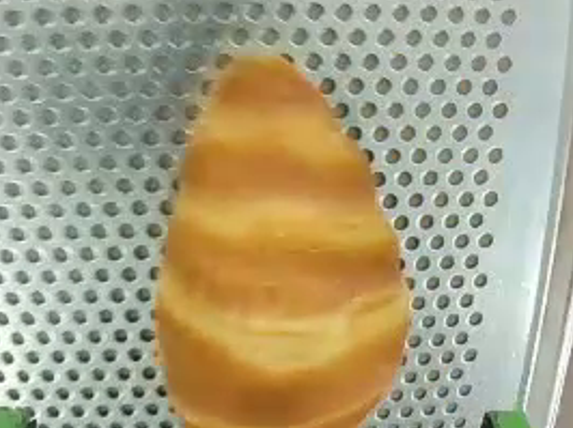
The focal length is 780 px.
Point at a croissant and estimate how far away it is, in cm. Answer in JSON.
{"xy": [281, 306], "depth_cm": 18.6}
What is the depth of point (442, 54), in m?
0.214
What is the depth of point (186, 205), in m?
0.195
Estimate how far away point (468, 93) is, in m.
0.219
